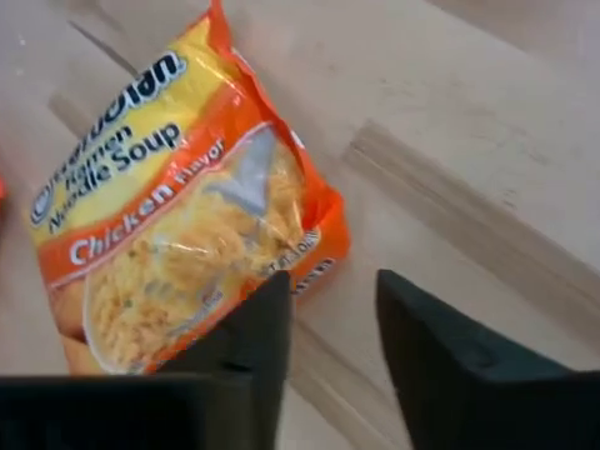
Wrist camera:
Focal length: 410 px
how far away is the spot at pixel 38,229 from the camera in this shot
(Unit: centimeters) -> Roughly 17.4 cm from the viewpoint.
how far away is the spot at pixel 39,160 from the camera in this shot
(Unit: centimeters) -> Roughly 22.2 cm from the viewpoint.
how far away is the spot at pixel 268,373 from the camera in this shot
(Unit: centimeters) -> Roughly 6.7 cm from the viewpoint.
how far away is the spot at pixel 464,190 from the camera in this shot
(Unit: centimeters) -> Roughly 13.6 cm from the viewpoint.
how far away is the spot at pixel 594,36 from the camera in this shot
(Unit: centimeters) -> Roughly 12.1 cm from the viewpoint.
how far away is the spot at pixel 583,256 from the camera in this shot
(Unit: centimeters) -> Roughly 12.2 cm from the viewpoint.
